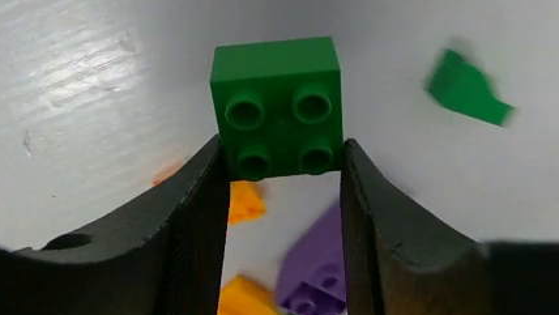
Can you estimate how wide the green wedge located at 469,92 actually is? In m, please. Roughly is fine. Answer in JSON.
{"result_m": 0.02}

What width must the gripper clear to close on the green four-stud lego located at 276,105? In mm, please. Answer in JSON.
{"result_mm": 31}

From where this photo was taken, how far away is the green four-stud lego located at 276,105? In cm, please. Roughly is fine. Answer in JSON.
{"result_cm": 13}

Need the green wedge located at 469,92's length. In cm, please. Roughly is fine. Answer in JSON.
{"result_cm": 4}

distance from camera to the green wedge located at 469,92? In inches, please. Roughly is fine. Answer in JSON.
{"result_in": 8}

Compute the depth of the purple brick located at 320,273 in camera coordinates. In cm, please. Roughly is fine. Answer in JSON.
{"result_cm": 21}

